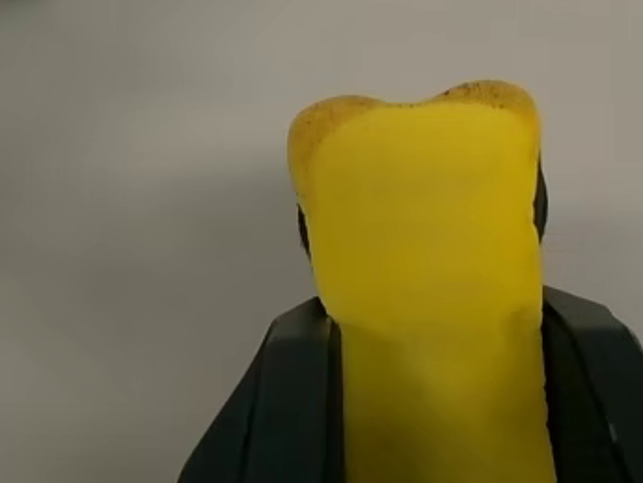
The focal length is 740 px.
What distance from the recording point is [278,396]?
0.074 m

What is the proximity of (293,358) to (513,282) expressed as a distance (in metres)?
0.028

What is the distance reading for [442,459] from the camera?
7.8 centimetres

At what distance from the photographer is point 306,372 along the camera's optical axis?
7.8cm

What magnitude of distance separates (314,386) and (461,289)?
2.2 centimetres

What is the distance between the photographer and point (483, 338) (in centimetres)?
8.3

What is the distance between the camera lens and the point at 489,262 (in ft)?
0.284

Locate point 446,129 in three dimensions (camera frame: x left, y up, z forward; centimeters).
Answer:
(-1.6, 1.4, 9.3)

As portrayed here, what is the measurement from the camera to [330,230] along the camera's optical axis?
0.092 metres

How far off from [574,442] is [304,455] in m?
0.030

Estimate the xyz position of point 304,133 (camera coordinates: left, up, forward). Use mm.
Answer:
(2, 15, 100)

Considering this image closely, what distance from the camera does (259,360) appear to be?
0.272ft

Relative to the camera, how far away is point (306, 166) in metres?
0.097

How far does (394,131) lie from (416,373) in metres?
0.031

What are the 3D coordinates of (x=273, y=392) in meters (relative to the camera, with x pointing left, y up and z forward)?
(0.005, -0.015, 0.075)

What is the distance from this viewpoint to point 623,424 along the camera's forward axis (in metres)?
0.067

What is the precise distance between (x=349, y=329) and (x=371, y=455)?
0.015 metres
